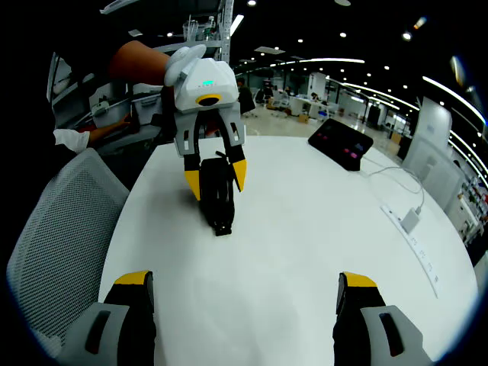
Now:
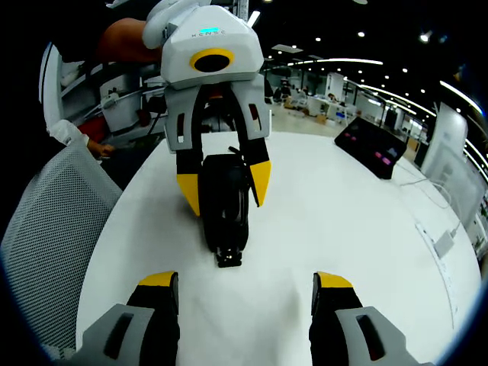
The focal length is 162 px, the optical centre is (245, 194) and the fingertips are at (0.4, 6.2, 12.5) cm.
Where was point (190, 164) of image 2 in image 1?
[192, 164]
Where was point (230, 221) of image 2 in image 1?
[222, 201]
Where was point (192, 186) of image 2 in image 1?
[195, 179]
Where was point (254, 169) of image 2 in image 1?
[235, 166]
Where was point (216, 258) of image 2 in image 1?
[214, 229]
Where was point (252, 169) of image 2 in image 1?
[234, 166]
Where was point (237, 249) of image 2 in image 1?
[228, 222]
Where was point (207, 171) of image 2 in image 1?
[203, 169]
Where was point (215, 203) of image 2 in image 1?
[211, 189]
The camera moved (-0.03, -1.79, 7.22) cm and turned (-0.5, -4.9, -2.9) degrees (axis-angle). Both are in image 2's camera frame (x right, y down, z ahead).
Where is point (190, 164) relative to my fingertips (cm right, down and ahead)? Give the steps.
Same point in image 1: (192, 164)
Lens distortion: small
With the camera's turn undone = (192, 164) rotated by (0.5, 4.9, 2.9) degrees = (208, 161)
Disparity in x = 208 − 190 = 18 px
Pixels from centre = 208 − 245 = -37 px
Depth = (focal length × move right − pixels from centre × move ahead) ÷ disparity = (162 × (-0.03) − (-37) × 7.22) ÷ 18 = (-4.86 − (-267.14)) ÷ 18 = 262.28 ÷ 18 = 14.6 cm
Right of the camera ≈ -5.3 cm
Down from the camera ≈ -2.9 cm
Offset = (right, down, depth) − fingertips = (-5.3, -2.9, 14.6) − (0.4, 6.2, 12.5) = (-5.7, -9.1, 2.1) cm
Would closing now pinch that exact spot? no
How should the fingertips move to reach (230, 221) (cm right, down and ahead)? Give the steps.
Same point in image 1: (222, 201)
Lens distortion: small
With the camera's turn undone = (222, 201) rotated by (0.5, 4.9, 2.9) degrees = (236, 199)
Disparity in y = 199 − 221 = -22 px
Pixels from centre = 199 − 194 = 5 px
Depth = (focal length × move down − pixels from centre × move ahead) ÷ disparity = (162 × (-1.79) − 5 × 7.22) ÷ (-22) = (-289.98 − 36.1) ÷ (-22) = -326.08 ÷ (-22) = 14.8 cm
Right of the camera = (x − centre x) × depth ÷ focal length = (230 − 245) × 14.8 ÷ 162 = -1.4 cm
Down from the camera = (y − centre y) × depth ÷ focal length = (221 − 194) × 14.8 ÷ 162 = 2.5 cm
Offset = (right, down, depth) − fingertips = (-1.4, 2.5, 14.8) − (0.4, 6.2, 12.5) = (-1.8, -3.7, 2.3) cm
Would closing now pinch that exact spot? no
